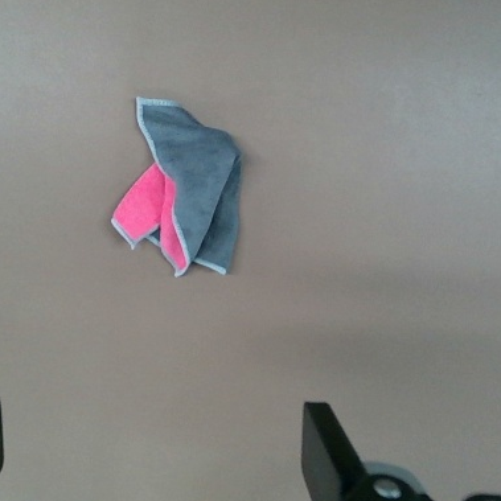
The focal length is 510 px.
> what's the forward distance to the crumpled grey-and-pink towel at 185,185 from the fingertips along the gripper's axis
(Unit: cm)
38.0 centimeters
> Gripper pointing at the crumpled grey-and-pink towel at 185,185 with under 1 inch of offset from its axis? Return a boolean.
false
